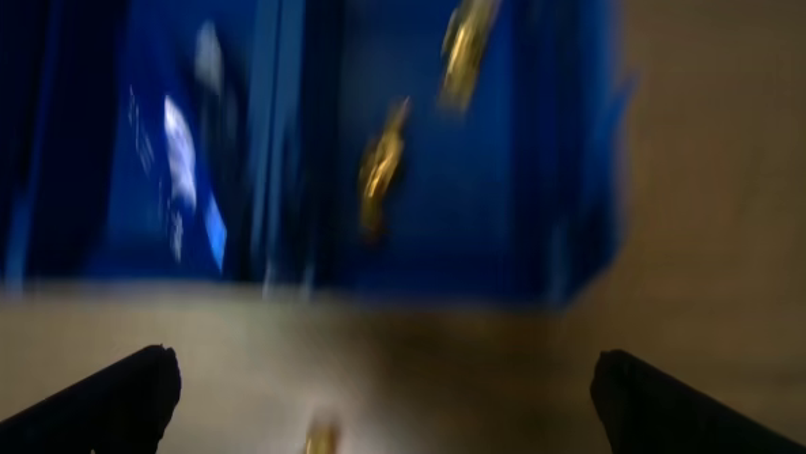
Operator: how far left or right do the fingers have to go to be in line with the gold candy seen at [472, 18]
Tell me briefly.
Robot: Best guess: 3.7 centimeters to the right.
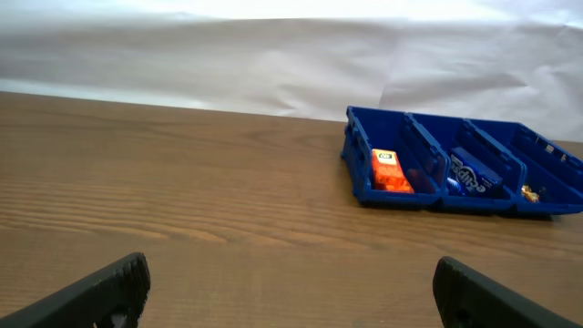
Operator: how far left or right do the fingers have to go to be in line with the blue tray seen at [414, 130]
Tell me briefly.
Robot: Best guess: 17.0 centimeters to the right.
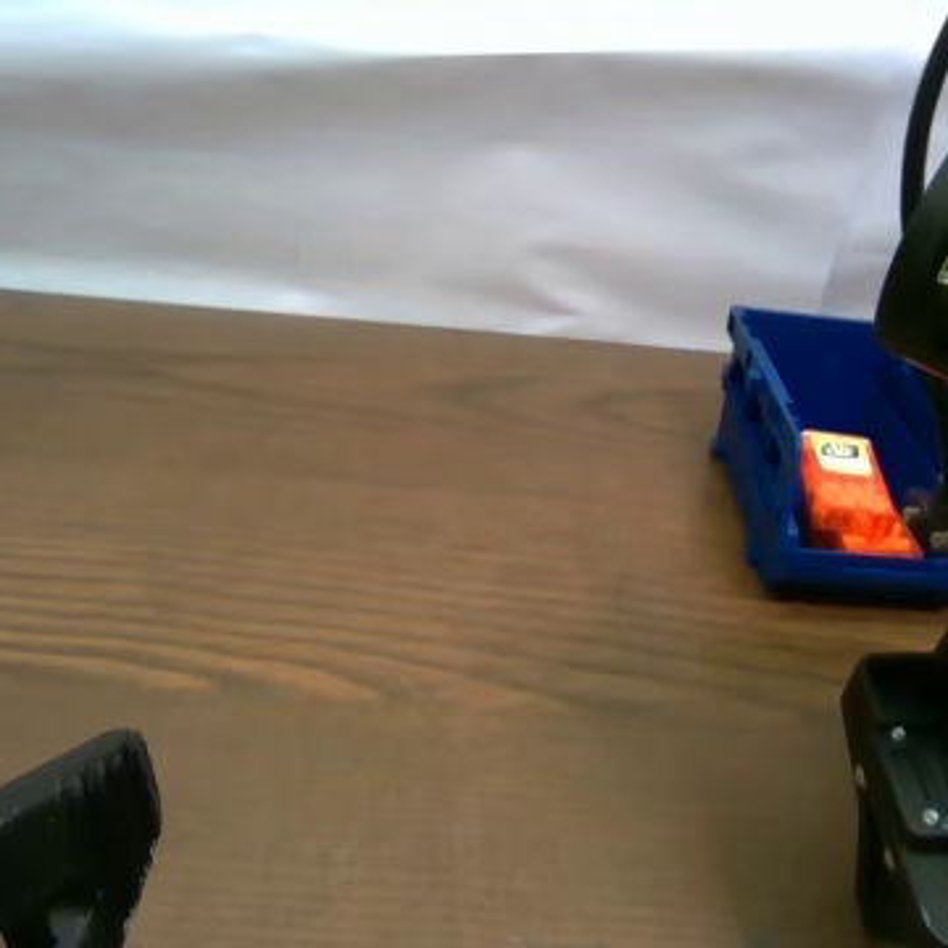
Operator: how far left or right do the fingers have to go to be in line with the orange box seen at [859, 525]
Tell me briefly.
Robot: Best guess: 12.4 centimeters to the right.
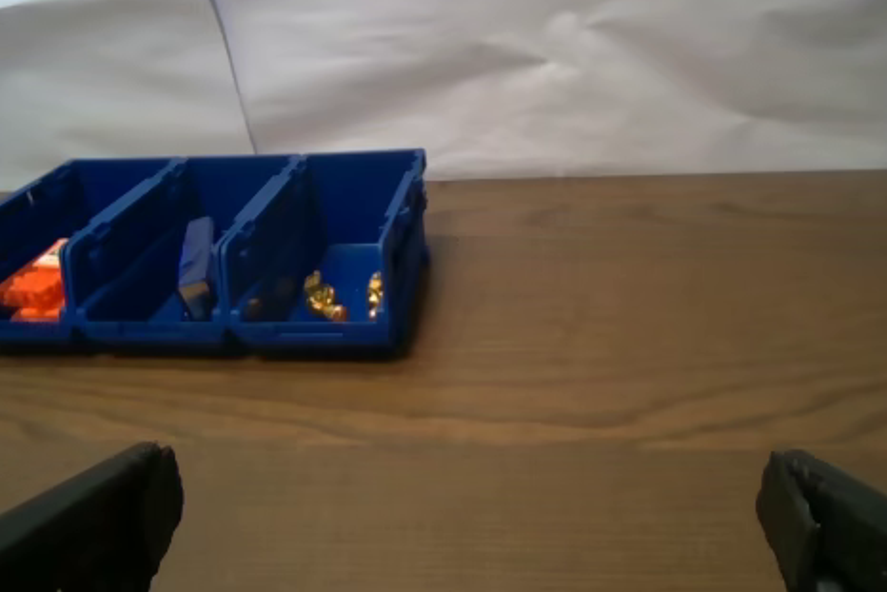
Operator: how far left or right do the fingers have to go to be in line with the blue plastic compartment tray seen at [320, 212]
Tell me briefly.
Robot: Best guess: 13.1 centimeters to the left.
